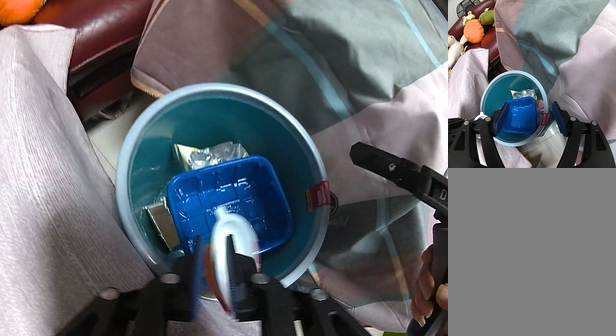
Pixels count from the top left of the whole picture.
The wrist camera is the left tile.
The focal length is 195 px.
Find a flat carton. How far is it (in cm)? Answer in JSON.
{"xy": [162, 222], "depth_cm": 24.9}
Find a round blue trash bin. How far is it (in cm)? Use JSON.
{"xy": [319, 209], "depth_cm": 20.9}
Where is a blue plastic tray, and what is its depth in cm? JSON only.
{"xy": [237, 193], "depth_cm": 29.7}
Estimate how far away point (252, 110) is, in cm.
23.2
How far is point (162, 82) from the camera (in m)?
0.275
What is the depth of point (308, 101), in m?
0.215
